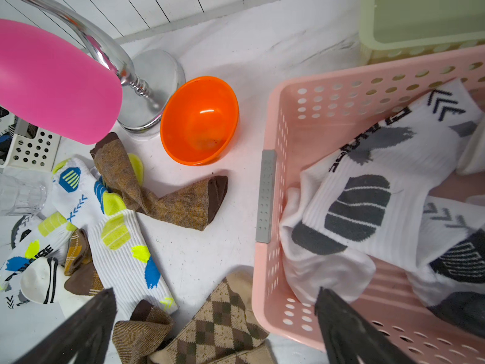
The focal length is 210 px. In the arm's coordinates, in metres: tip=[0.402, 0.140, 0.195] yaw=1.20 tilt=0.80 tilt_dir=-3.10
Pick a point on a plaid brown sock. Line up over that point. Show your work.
Plaid brown sock: pixel (224, 331)
Spot straight below the gripper: (256, 274)
Error right in the image ≈ -0.058 m
Error up in the image ≈ -0.075 m
Image right, in the arm's axes = (cos(yaw), sin(yaw)) = (cos(1.20), sin(1.20)) = (0.362, 0.932)
Image up, in the arm's axes = (-sin(yaw), cos(yaw)) = (-0.932, 0.362)
Move = error right · image right + error up · image up = -0.058 · (0.362, 0.932) + (-0.075) · (-0.932, 0.362) = (0.049, -0.081) m
Target = tip + move = (0.402, 0.140) + (0.049, -0.081) = (0.451, 0.059) m
Length of the move = √(0.049² + (-0.081)²) = 0.095 m
Already lined up (within 0.02 m)? 0.095 ≥ 0.02, so no
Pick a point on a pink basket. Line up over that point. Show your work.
Pink basket: pixel (324, 108)
Spot straight below the gripper: (256, 274)
Error right in the image ≈ 0.073 m
Error up in the image ≈ 0.156 m
Image right, in the arm's axes = (cos(yaw), sin(yaw)) = (cos(1.20), sin(1.20)) = (0.362, 0.932)
Image up, in the arm's axes = (-sin(yaw), cos(yaw)) = (-0.932, 0.362)
Move = error right · image right + error up · image up = 0.073 · (0.362, 0.932) + 0.156 · (-0.932, 0.362) = (-0.119, 0.125) m
Target = tip + move = (0.402, 0.140) + (-0.119, 0.125) = (0.283, 0.265) m
Length of the move = √((-0.119)² + 0.125²) = 0.173 m
Already lined up (within 0.02 m)? 0.173 ≥ 0.02, so no
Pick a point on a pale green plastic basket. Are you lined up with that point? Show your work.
Pale green plastic basket: pixel (406, 28)
Spot straight below the gripper: (256, 274)
Error right in the image ≈ 0.170 m
Error up in the image ≈ 0.247 m
Image right, in the arm's axes = (cos(yaw), sin(yaw)) = (cos(1.20), sin(1.20)) = (0.362, 0.932)
Image up, in the arm's axes = (-sin(yaw), cos(yaw)) = (-0.932, 0.362)
Move = error right · image right + error up · image up = 0.170 · (0.362, 0.932) + 0.247 · (-0.932, 0.362) = (-0.169, 0.248) m
Target = tip + move = (0.402, 0.140) + (-0.169, 0.248) = (0.233, 0.388) m
Length of the move = √((-0.169)² + 0.248²) = 0.300 m
Lined up (within 0.02 m)? 0.300 ≥ 0.02, so no
